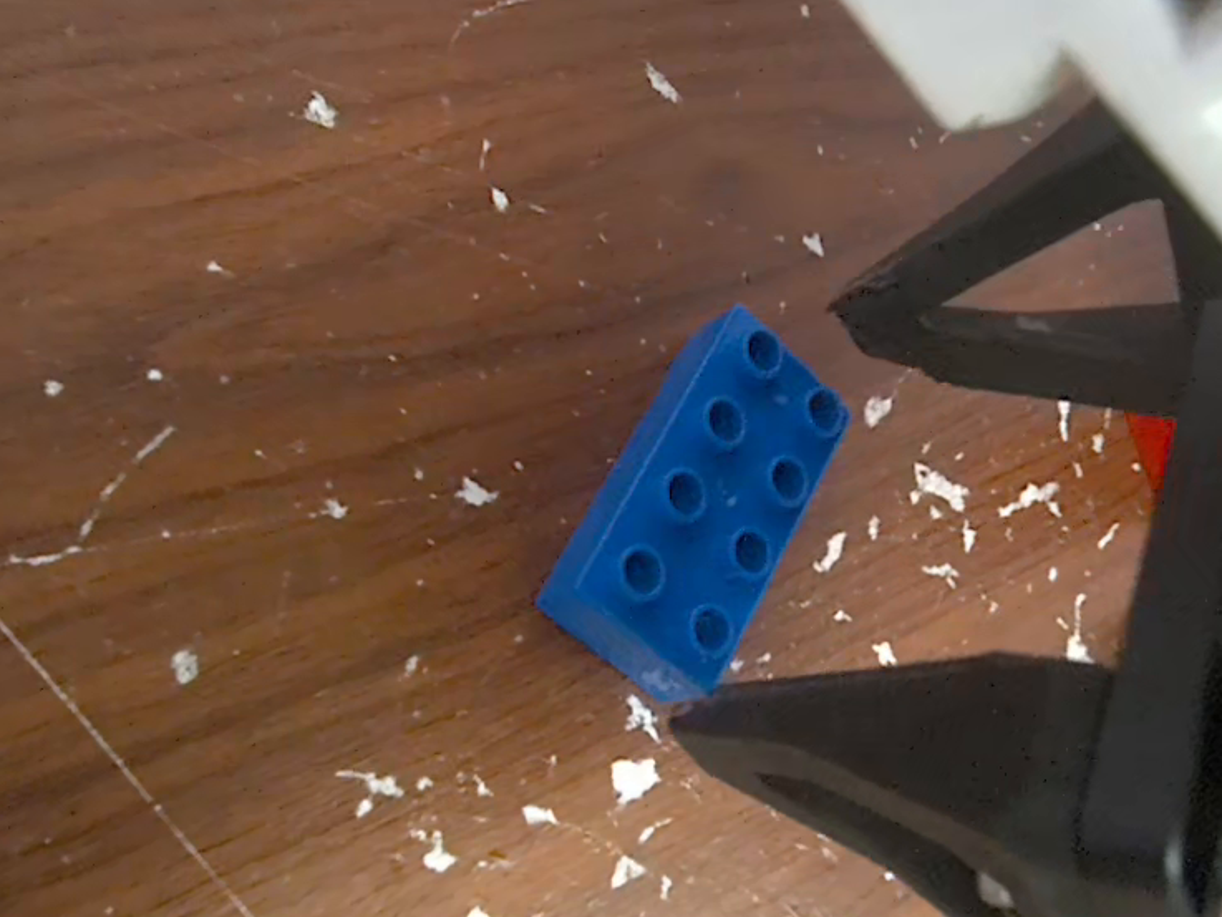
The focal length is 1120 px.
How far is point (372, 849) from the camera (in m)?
0.184
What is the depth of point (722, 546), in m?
0.200
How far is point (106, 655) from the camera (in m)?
0.167
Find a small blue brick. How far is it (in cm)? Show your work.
Location: (659, 587)
Edge pixels: (613, 664), (793, 354)
Span in pixels = √((793 - 613)² + (664 - 354)²) = 358 px
Real span ≈ 6.5 cm
Depth = focal length · real span / span in pixels = 1120 · 6.5 / 358 = 20.3 cm
